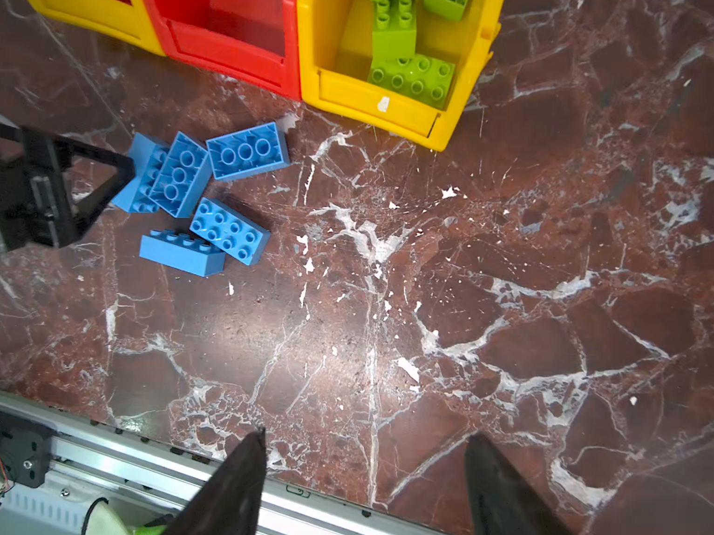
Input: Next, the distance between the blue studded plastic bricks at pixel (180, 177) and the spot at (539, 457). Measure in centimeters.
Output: 41.7 centimeters
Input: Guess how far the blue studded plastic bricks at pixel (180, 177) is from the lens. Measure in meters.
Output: 0.289 meters
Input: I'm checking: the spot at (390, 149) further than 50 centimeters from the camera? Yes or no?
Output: No
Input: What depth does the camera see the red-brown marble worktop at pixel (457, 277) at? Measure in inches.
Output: 11.3 inches
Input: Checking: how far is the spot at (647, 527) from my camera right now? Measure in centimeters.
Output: 29.5 centimeters
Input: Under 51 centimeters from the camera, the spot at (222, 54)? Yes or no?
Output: Yes
